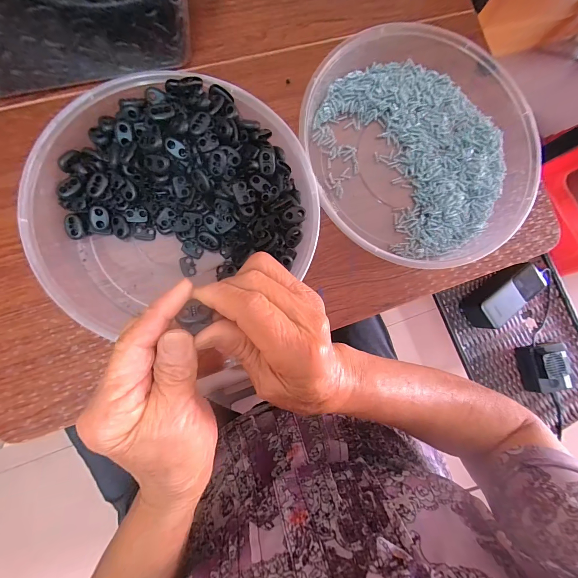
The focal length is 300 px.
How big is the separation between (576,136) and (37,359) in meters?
0.89

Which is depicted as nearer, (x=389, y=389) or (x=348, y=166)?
(x=389, y=389)

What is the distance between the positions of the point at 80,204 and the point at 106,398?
0.18 meters

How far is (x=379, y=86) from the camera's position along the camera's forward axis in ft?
1.01

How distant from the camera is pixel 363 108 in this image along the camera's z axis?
0.31 m

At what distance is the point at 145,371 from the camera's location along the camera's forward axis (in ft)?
0.52

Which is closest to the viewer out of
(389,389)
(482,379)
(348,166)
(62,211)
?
(389,389)

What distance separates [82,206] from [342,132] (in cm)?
25.1

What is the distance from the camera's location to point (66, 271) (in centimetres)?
24.2

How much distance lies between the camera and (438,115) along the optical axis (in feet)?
1.05

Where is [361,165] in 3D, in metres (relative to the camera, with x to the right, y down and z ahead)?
(0.074, -0.126, 0.308)

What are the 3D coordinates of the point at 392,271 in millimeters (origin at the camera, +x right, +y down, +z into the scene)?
(103, -17, 299)

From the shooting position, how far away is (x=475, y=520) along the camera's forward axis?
0.20 meters

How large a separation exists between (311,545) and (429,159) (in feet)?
1.15

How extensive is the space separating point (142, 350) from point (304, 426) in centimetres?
21.3

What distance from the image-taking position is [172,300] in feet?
0.55

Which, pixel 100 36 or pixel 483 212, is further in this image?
pixel 483 212

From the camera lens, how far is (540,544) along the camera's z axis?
7.15 inches

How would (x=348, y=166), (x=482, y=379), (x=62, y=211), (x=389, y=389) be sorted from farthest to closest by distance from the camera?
(x=482, y=379) → (x=348, y=166) → (x=62, y=211) → (x=389, y=389)

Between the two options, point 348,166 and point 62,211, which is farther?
point 348,166

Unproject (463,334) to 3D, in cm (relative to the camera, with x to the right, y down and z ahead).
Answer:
(31.5, 8.2, 54.5)

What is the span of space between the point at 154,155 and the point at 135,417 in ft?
0.65

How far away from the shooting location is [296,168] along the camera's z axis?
0.883 feet
